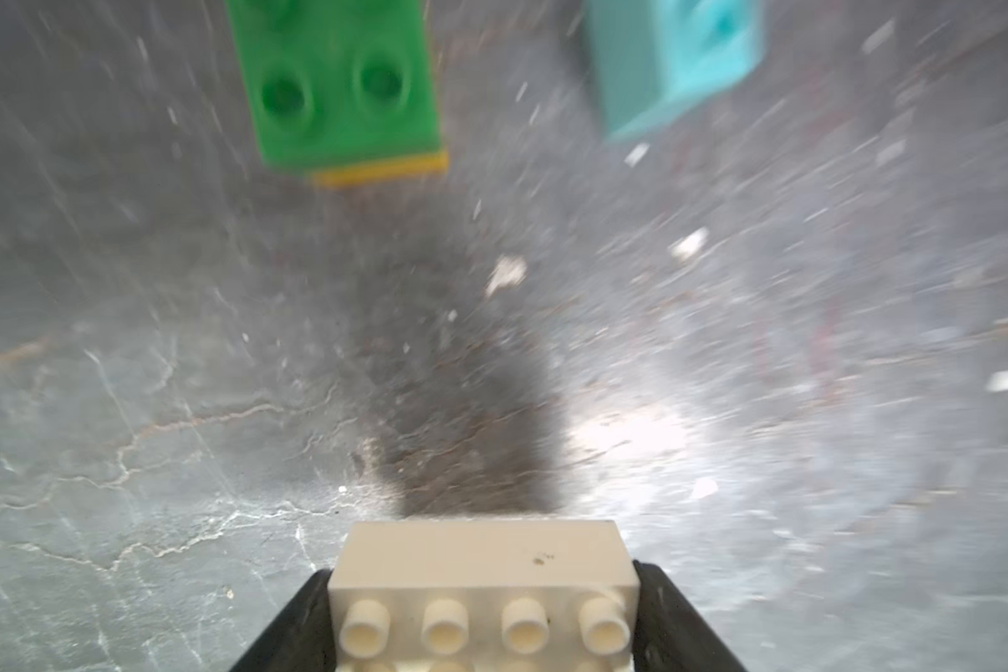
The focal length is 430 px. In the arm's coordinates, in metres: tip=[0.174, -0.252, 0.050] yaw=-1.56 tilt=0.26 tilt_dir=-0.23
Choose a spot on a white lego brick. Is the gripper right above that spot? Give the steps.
White lego brick: pixel (481, 567)
Spot straight below the gripper: (486, 597)
Gap right in the image ≈ -0.002 m
Gap up in the image ≈ 0.012 m
Image right, in the arm's axes = (cos(yaw), sin(yaw)) = (cos(-1.56), sin(-1.56)) = (0.011, -1.000)
Image up, in the arm's axes = (-sin(yaw), cos(yaw)) = (1.000, 0.011)
Move = gap right × image right + gap up × image up = -0.002 × (0.011, -1.000) + 0.012 × (1.000, 0.011) = (0.012, 0.002) m
Goal = tip + move = (0.174, -0.252) + (0.012, 0.002) = (0.186, -0.250) m
Length of the move = √(0.012² + 0.002²) = 0.012 m
Lined up (within 0.02 m)? 0.012 < 0.02, so yes
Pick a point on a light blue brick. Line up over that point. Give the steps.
Light blue brick: pixel (671, 56)
Spot straight below the gripper: (486, 597)
Gap right in the image ≈ 0.032 m
Gap up in the image ≈ 0.102 m
Image right, in the arm's axes = (cos(yaw), sin(yaw)) = (cos(-1.56), sin(-1.56)) = (0.011, -1.000)
Image up, in the arm's axes = (-sin(yaw), cos(yaw)) = (1.000, 0.011)
Move = gap right × image right + gap up × image up = 0.032 × (0.011, -1.000) + 0.102 × (1.000, 0.011) = (0.102, -0.031) m
Goal = tip + move = (0.174, -0.252) + (0.102, -0.031) = (0.276, -0.283) m
Length of the move = √(0.102² + (-0.031)²) = 0.107 m
Lined up already (within 0.02 m)? 0.107 ≥ 0.02, so no
